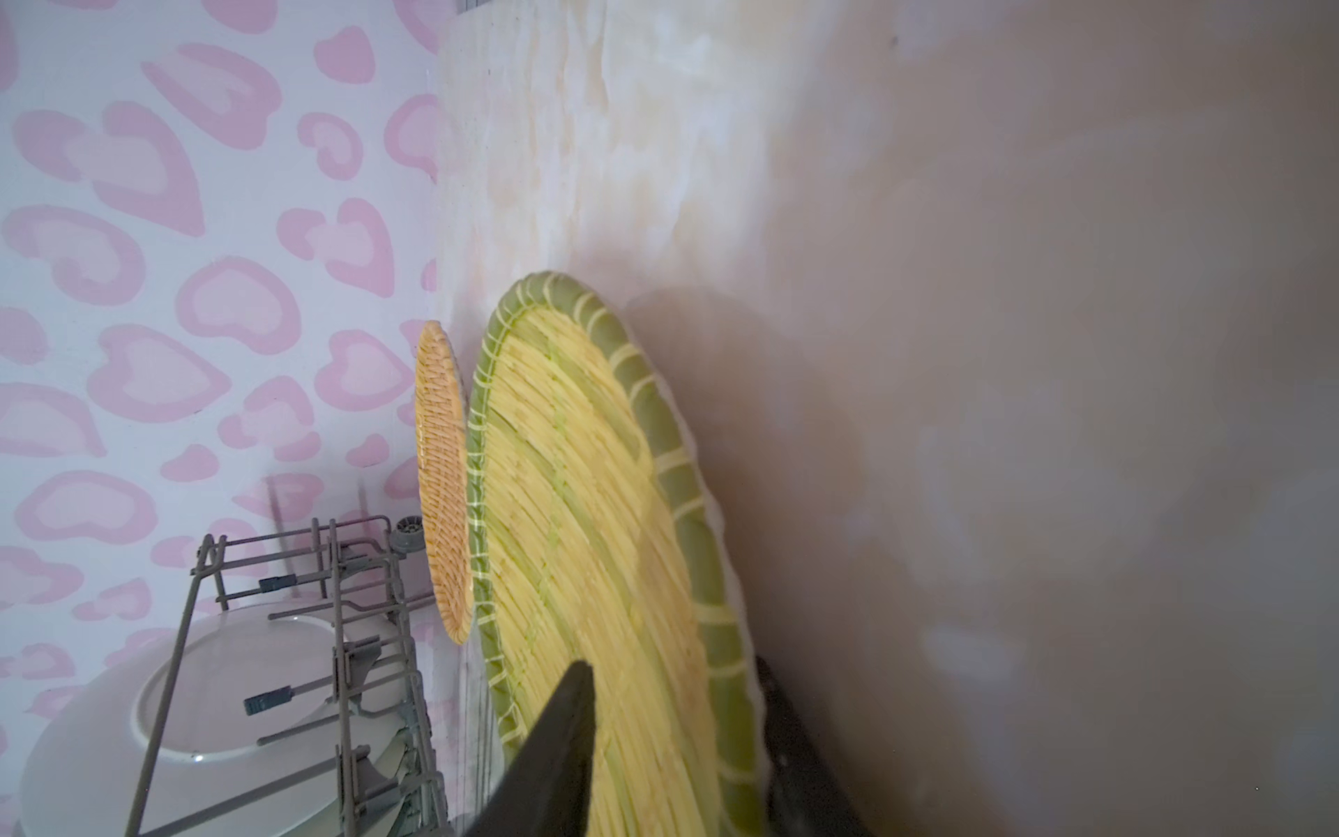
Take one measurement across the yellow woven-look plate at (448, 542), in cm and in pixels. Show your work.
Actual size ~ 17.7 cm
Opposite edges: (436, 320), (450, 636)
Size in pixels = sqrt((450 - 436)**2 + (636 - 320)**2) = 316 px
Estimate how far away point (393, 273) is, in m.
0.395
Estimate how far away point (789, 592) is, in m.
0.085
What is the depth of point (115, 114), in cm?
28.4
